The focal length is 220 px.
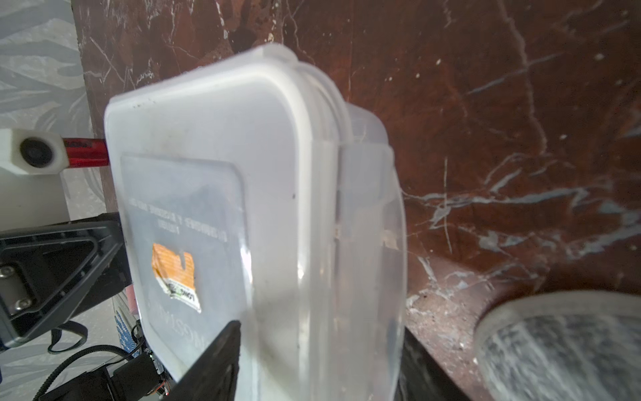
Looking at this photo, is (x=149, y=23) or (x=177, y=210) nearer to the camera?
(x=177, y=210)

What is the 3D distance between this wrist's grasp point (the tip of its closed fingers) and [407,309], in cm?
6.7

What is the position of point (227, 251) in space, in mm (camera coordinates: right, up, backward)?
(-36, -19, -94)

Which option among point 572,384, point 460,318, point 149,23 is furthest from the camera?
point 149,23

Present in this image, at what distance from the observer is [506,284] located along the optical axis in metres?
0.103

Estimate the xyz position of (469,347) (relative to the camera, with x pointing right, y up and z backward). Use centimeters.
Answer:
(8.1, -7.0, -11.7)

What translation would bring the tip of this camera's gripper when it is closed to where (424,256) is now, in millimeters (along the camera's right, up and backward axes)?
(60, 23, -27)

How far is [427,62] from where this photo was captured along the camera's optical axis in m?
0.106

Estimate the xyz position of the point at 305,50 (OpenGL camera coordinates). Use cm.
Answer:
(-0.5, 8.9, -14.2)

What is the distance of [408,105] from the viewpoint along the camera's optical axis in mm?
114

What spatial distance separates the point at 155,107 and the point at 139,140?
0.028 m

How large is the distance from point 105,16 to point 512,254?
507 millimetres

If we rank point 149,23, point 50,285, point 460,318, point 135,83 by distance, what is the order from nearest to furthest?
point 460,318
point 50,285
point 149,23
point 135,83

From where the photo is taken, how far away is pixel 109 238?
0.145 m

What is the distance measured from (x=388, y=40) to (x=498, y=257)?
11.1 cm

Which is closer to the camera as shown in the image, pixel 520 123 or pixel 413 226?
pixel 520 123

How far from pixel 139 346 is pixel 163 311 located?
440 mm

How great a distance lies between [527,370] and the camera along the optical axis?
9.2 centimetres

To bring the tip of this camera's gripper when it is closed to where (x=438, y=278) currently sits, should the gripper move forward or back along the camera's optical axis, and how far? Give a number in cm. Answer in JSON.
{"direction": "forward", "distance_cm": 2.5}

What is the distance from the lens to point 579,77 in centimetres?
8.1

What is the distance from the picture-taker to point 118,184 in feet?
0.514

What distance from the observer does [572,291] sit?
3.47 inches

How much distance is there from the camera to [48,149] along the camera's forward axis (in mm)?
181

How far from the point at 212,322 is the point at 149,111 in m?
0.103

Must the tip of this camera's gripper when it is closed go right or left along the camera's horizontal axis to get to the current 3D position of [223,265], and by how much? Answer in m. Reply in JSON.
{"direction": "left", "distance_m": 0.039}

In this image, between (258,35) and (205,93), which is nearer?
(205,93)

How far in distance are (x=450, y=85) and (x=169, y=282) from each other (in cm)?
17.7
